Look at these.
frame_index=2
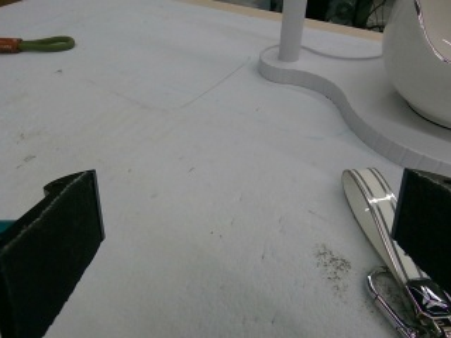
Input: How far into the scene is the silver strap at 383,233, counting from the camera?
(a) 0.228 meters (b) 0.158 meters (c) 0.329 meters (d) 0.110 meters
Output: b
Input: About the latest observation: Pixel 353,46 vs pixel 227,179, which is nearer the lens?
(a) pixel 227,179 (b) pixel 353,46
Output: a
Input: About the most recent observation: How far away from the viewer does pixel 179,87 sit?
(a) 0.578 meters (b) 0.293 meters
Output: b
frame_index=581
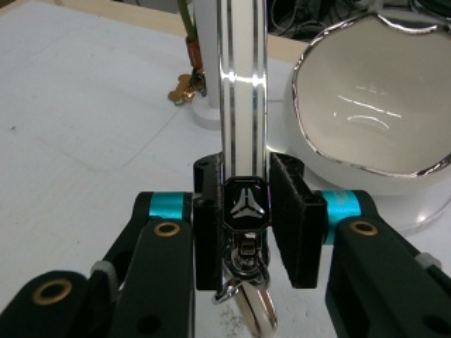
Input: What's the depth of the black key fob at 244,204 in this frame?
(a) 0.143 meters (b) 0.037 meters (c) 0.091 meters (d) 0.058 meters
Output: c
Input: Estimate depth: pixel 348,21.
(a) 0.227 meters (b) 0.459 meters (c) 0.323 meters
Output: a
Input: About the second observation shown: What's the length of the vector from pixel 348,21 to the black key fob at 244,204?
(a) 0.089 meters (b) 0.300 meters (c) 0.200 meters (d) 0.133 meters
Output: c
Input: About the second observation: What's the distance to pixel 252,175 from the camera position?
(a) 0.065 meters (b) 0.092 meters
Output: b
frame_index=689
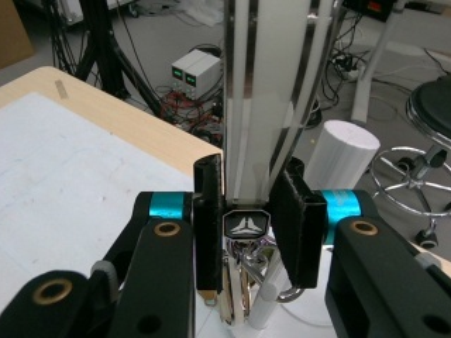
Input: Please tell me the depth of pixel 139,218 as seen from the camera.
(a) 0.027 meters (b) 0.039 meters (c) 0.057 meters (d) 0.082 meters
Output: d
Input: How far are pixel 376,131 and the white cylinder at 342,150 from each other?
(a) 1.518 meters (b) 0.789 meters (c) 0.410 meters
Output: a
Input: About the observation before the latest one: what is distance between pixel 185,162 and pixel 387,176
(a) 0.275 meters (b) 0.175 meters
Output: b
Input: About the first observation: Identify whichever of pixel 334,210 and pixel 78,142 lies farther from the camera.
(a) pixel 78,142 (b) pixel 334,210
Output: a
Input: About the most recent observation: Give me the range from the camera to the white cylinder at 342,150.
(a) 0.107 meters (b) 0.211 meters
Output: a
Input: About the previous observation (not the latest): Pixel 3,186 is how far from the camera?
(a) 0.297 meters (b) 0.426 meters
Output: a
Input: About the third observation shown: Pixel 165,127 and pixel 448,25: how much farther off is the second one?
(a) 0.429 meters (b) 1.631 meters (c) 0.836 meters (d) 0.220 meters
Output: c
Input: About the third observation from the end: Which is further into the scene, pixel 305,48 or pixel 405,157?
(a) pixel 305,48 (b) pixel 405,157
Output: a
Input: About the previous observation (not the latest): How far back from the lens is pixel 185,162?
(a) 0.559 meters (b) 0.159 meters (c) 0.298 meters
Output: c
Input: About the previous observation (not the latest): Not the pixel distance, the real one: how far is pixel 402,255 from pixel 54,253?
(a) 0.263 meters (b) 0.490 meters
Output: a
